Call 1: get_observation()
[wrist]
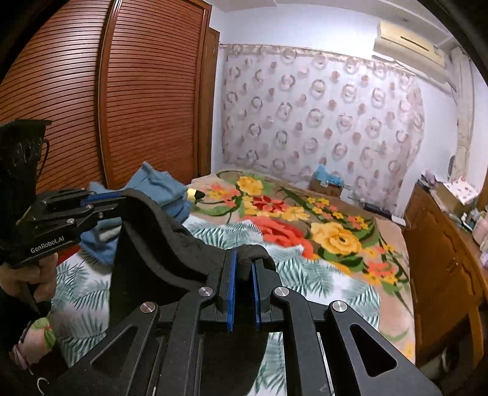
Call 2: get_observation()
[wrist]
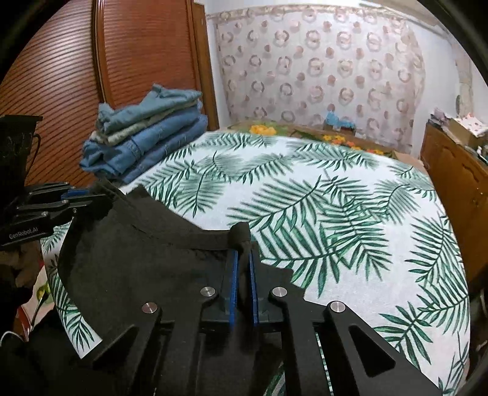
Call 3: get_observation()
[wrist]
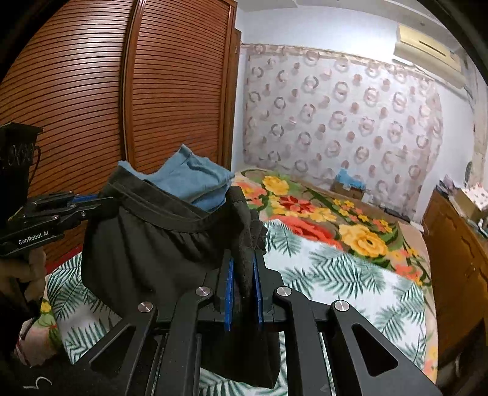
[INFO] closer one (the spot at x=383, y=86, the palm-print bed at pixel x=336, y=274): the palm-print bed at pixel x=336, y=274
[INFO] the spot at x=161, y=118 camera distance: 81 cm
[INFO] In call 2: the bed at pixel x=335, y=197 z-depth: 21 cm
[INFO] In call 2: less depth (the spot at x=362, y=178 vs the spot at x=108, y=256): the spot at x=108, y=256
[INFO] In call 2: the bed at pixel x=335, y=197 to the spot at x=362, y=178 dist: 8 cm
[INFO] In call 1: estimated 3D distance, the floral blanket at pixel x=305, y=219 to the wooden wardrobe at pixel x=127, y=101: 115 cm
